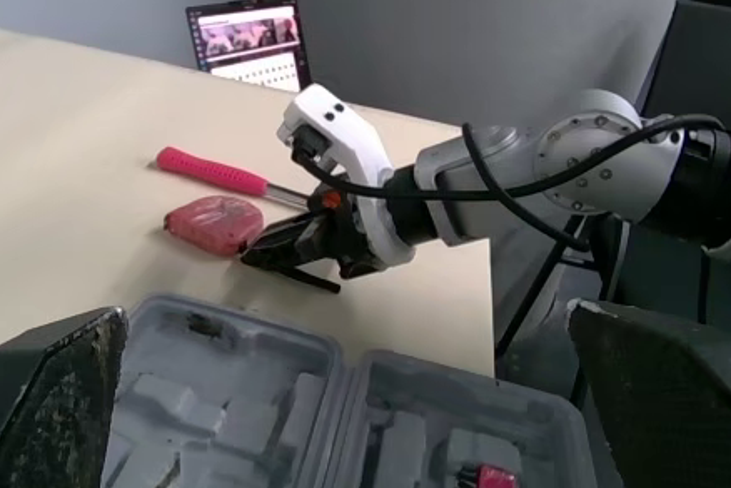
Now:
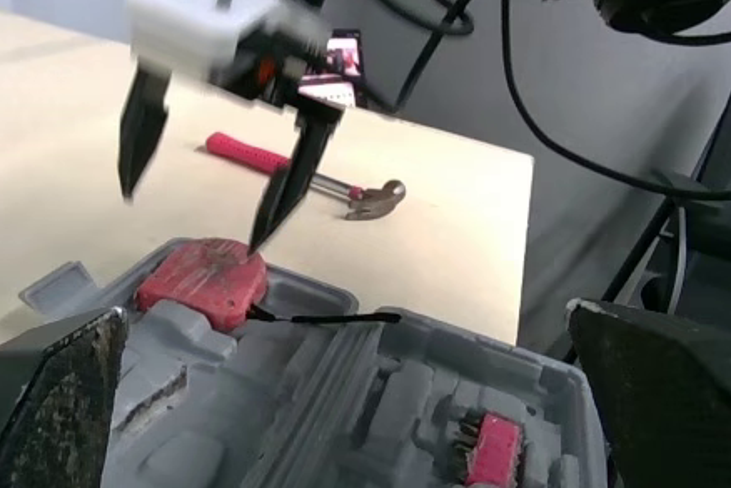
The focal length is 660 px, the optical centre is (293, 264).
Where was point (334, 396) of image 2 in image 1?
[331, 465]
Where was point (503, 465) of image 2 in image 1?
out of view
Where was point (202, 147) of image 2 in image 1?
[153, 164]
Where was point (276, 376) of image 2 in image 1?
[270, 449]
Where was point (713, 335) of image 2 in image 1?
on the gripper
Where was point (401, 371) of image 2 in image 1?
[394, 426]
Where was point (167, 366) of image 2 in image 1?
[160, 456]
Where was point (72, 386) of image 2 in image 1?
on the gripper
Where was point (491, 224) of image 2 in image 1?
hidden
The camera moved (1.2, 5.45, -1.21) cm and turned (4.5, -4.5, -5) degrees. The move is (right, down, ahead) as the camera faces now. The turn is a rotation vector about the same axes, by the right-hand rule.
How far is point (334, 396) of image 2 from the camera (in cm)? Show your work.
In image 1: (331, 465)
Lens distortion: small
With the camera's turn undone = (331, 465) rotated by (-4.5, 4.5, 5) degrees = (364, 530)
Parallax in y = 530 − 396 = 134 px
Pixels from centre = 530 − 264 = 266 px
Depth = (focal length × move down − pixels from centre × move ahead) ÷ parallax = (660 × 5.45 − 266 × (-1.21)) ÷ 134 = (3597 − (-321.86)) ÷ 134 = 3918.86 ÷ 134 = 29.2 cm
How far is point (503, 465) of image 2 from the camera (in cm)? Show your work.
In image 1: out of view, so can't triangulate
Estimated depth ≈ 26.5 cm
